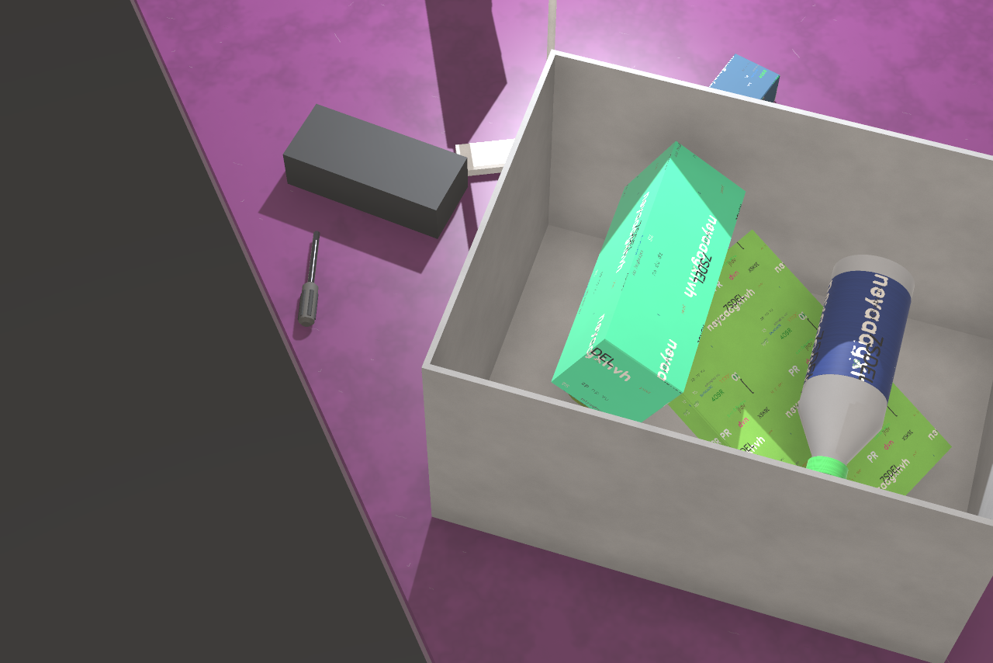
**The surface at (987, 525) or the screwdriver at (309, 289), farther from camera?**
The screwdriver at (309, 289)

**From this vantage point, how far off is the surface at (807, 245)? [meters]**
1.42 m

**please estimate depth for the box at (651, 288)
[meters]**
1.24 m

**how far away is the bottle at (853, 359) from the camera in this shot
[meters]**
1.28 m

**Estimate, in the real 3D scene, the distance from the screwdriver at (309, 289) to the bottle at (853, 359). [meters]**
0.46 m

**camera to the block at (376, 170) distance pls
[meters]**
1.49 m

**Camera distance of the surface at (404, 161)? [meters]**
1.50 m

